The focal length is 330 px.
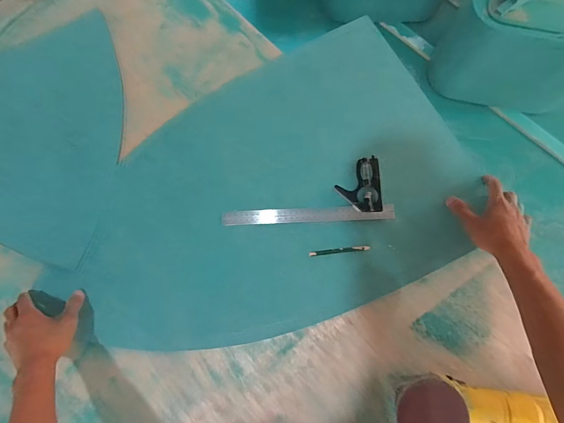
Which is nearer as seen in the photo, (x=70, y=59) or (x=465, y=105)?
(x=70, y=59)

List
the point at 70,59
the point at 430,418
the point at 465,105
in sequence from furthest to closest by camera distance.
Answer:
the point at 465,105, the point at 70,59, the point at 430,418

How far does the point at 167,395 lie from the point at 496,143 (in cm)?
164.7

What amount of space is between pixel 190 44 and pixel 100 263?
471 mm

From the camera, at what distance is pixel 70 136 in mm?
644

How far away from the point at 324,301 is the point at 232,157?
30.3 cm

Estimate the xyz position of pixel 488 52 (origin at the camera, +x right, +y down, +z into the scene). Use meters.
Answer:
(0.889, -0.684, 1.422)

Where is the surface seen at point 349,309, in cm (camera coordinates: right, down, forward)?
(11.5, 16.8, 56.2)

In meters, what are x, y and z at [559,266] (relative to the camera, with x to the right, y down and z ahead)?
(1.125, 0.222, 1.339)

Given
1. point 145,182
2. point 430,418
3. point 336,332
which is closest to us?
point 430,418

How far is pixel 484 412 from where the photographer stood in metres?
0.464

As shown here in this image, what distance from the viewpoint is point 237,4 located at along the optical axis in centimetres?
163.9

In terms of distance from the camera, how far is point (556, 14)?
3.845 feet

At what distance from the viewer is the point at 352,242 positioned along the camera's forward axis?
0.573 m

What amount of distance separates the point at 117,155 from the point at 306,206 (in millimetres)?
374

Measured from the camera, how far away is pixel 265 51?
2.267 ft

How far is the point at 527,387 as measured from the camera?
50.9cm

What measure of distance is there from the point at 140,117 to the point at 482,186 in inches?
25.93

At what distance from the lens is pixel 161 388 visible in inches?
21.21

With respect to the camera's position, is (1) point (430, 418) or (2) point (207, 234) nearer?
(1) point (430, 418)

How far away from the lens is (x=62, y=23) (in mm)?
710

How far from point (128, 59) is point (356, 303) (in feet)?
2.156
